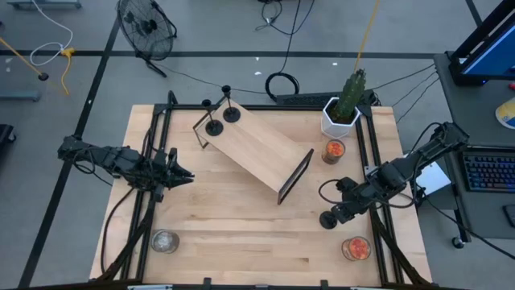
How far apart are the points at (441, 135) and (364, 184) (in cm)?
23.9
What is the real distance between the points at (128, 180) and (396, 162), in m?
0.846
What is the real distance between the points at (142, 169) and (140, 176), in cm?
2.6
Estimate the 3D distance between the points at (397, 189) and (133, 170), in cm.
72.2
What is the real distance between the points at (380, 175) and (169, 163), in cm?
61.7
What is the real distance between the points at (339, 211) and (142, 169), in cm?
59.8
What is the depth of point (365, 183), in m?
0.698
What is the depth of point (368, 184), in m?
0.693
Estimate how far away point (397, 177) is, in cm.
64.6
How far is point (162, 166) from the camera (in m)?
0.738
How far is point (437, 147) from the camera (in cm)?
66.9
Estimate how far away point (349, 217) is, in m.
0.739
